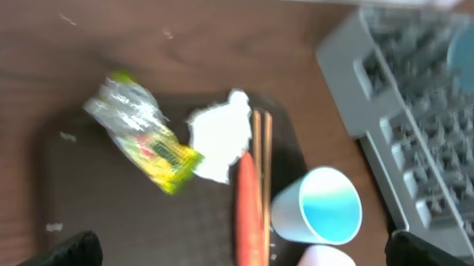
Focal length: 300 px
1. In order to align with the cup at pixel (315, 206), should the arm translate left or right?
Right.
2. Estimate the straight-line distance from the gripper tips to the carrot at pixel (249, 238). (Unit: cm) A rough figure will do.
23 cm.
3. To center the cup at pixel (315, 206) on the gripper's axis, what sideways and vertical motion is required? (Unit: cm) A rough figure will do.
8 cm right / 15 cm down.
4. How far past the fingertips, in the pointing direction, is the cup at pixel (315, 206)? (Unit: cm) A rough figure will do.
21 cm.
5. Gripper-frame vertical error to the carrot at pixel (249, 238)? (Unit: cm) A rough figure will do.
16 cm down.
